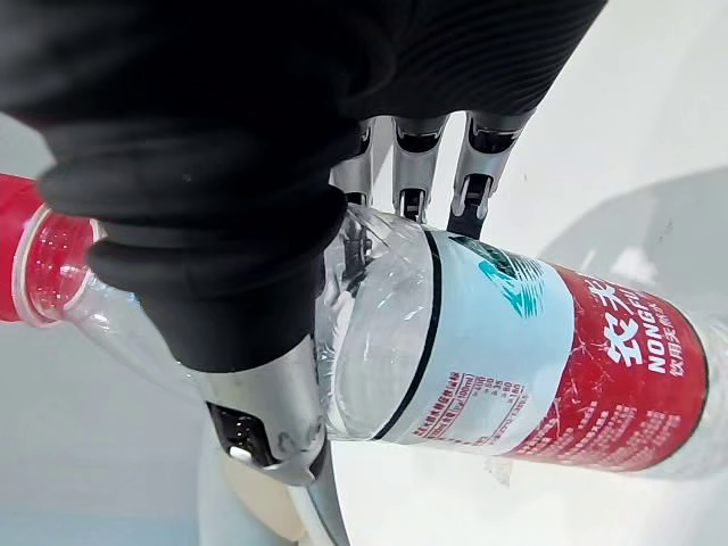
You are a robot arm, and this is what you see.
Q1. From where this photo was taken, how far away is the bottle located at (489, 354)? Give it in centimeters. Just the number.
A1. 8.6

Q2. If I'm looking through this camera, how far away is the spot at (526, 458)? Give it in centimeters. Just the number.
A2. 11.0

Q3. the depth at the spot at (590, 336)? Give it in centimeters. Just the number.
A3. 9.6

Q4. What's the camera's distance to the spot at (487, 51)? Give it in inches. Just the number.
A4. 2.4

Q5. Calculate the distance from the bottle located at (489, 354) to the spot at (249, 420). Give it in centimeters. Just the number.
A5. 5.9

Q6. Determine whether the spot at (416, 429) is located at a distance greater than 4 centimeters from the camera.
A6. Yep

